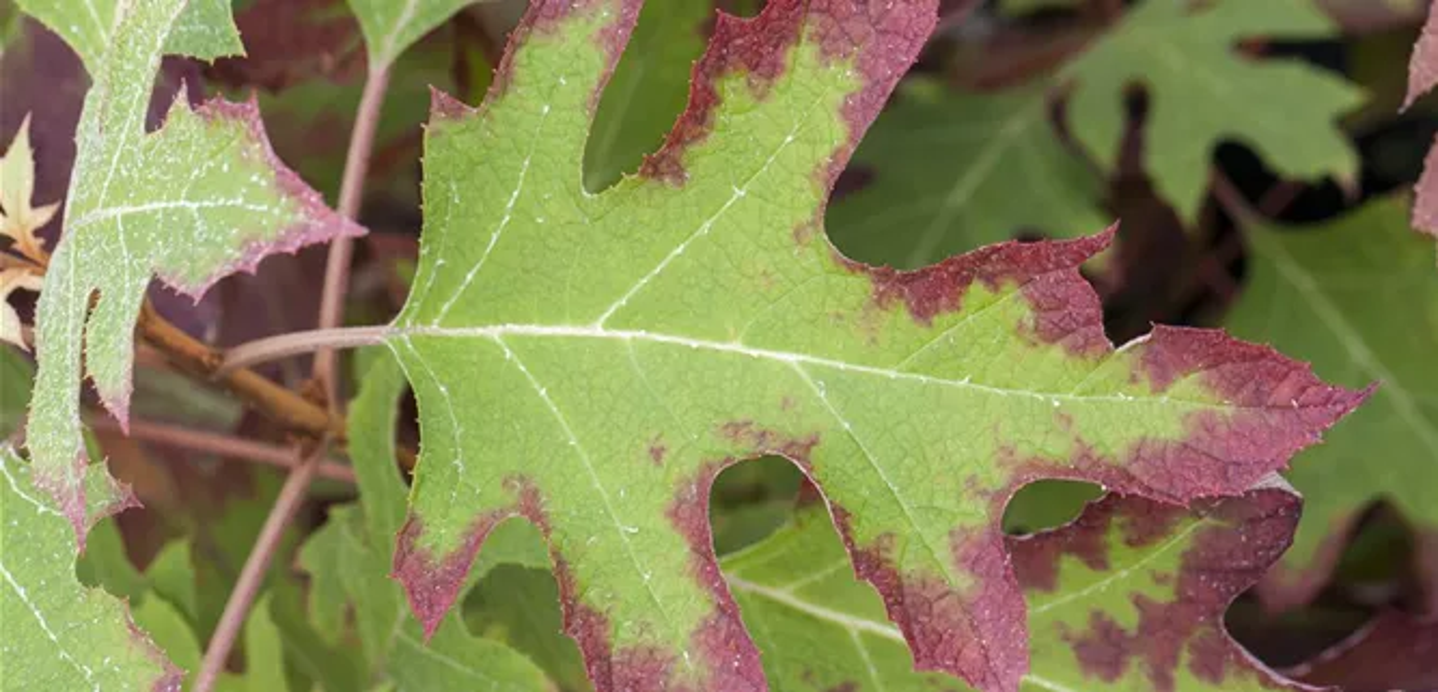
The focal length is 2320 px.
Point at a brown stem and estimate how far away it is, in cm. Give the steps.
Position in the image: (350, 212)
Edges: (328, 406), (376, 65)
Size in the image = sqrt((376 - 328)^2 + (406 - 65)^2) = 344 px
Physical size ≈ 6.2 cm
Distance = focal length * physical size / size in the image = 2320 * 6.2 / 344 = 41.8 cm
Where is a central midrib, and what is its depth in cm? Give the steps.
Position in the image: (796, 356)
Edges: (389, 330), (1262, 408)
Size in the image = sqrt((1262 - 389)^2 + (408 - 330)^2) = 876 px
Physical size ≈ 14.0 cm
Distance = focal length * physical size / size in the image = 2320 * 14.0 / 876 = 37.1 cm
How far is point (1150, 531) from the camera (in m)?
0.383
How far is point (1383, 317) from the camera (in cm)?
55.8
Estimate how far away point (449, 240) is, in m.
0.374
